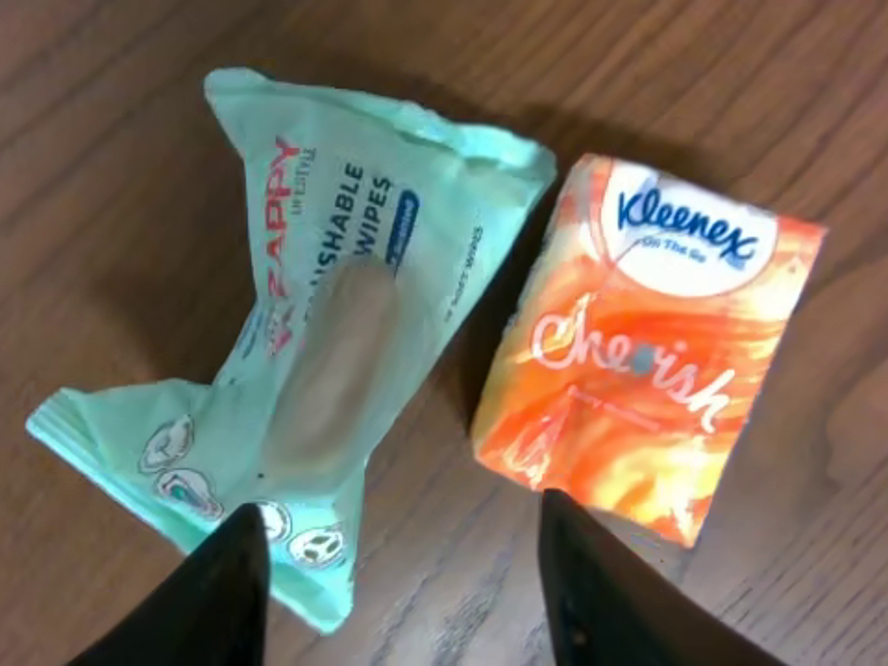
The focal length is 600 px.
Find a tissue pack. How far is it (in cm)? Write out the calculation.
Location: (644, 343)
Edge pixels: (522, 295), (759, 391)
Size in the image = √((759 − 522)² + (391 − 295)²) = 256 px
True size ≈ 5.6 cm
Depth = focal length × true size ÷ size in the image = 600 × 5.6 ÷ 256 = 13.1 cm
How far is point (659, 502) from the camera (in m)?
0.136
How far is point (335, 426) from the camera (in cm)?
11.1
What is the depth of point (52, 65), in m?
0.161
